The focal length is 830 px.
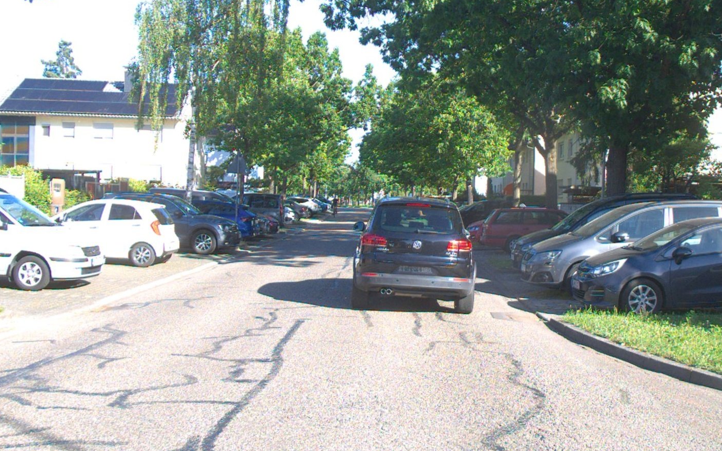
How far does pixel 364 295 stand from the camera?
38.7 ft

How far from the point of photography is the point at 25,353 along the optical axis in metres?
9.28

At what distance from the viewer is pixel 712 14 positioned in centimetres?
1702

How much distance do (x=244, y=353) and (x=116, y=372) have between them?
1357 mm

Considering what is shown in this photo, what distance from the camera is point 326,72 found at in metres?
58.1

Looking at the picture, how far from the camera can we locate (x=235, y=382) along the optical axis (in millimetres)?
7327

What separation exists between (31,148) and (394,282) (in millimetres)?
51480

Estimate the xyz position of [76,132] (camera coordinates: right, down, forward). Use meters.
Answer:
(-19.18, -5.98, 57.25)

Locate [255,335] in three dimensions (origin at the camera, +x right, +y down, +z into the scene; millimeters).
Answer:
(-1231, 1242, 9909)

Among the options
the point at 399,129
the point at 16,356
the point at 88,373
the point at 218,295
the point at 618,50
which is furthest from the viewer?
the point at 399,129

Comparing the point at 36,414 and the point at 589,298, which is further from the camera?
the point at 589,298

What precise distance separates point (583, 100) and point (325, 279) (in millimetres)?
8495

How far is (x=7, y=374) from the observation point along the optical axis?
7.96 meters

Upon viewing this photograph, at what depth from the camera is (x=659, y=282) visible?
40.3ft

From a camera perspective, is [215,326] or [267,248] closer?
[215,326]

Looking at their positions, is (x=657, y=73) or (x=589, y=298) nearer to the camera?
(x=589, y=298)

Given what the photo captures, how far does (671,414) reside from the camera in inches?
251

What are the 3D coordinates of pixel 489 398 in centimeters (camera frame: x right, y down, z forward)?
(106, 136, 677)

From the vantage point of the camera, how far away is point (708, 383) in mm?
7799

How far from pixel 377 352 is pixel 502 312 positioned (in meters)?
4.67

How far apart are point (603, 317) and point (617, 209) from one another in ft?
16.3

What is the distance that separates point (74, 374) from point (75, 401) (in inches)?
49.4

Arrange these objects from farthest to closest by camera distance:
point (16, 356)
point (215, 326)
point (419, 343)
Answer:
point (215, 326) → point (419, 343) → point (16, 356)
